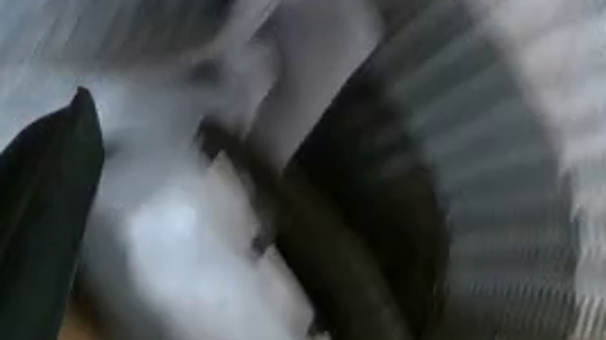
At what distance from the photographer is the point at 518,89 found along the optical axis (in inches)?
20.45

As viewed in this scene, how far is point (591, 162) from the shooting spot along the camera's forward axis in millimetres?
489

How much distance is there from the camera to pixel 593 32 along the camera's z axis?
447 mm

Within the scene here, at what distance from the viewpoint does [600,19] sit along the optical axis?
0.438 m

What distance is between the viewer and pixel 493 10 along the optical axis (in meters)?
0.500

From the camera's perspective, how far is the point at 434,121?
60.6 cm

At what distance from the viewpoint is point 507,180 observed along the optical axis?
22.28 inches

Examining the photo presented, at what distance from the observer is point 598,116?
468 millimetres
